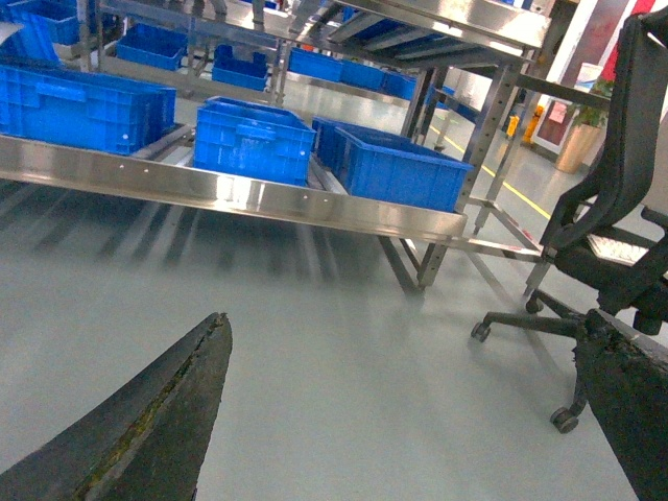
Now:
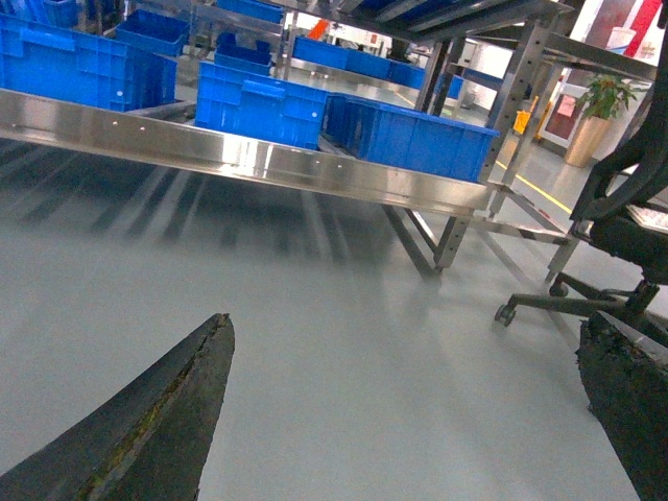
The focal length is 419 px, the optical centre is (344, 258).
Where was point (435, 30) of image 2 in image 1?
[420, 61]
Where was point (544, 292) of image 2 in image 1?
[520, 308]
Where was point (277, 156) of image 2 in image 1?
[268, 192]
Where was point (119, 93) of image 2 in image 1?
[125, 136]
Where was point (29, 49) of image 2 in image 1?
[44, 100]
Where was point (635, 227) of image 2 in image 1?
[592, 257]
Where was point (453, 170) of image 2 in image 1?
[431, 201]
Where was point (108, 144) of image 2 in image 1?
[115, 183]
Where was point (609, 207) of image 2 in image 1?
[570, 237]
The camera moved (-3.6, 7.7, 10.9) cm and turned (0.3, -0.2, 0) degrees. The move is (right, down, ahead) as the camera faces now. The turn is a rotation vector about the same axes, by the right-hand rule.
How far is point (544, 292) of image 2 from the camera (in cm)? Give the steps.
In image 1: (520, 308)
Lens distortion: small
Corrected for the turn = (520, 308) rotated by (-0.3, 0.2, 0) degrees = (522, 310)
Parallax in x = 522 - 544 = -22 px
Pixels from centre = 522 - 344 = 178 px
Depth = (focal length · move right - pixels from centre · move ahead) / parallax = (419 · (-3.6) - 178 · 10.9) / (-22) = (-1508.4 - 1940.2) / (-22) = -3448.6 / (-22) = 156.8 cm
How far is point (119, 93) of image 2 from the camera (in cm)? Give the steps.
In image 1: (125, 136)
Lens distortion: small
Corrected for the turn = (125, 136) rotated by (-0.3, 0.2, 0) degrees = (127, 139)
Parallax in y = 139 - 93 = 46 px
Pixels from centre = 139 - 258 = -119 px
Depth = (focal length · move down - pixels from centre · move ahead) / parallax = (419 · 7.7 - (-119) · 10.9) / 46 = (3226.3 - (-1297.1)) / 46 = 4523.4 / 46 = 98.3 cm
